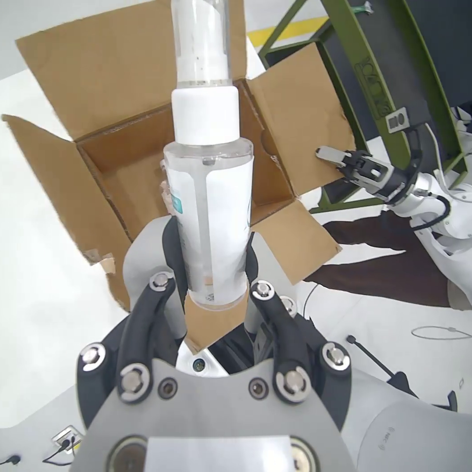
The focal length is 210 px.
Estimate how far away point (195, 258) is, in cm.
11.3
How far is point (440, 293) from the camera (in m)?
0.594
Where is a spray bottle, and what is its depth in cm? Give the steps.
Pixel: (210, 196)
Edges: (163, 152), (253, 156)
Apparent span = √((253 - 163)² + (156 - 152)²) = 90 px
Physical span ≈ 3.9 cm
Depth = focal length · physical span / apparent span = 210 · 3.9 / 90 = 9.1 cm
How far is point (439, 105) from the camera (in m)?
0.651
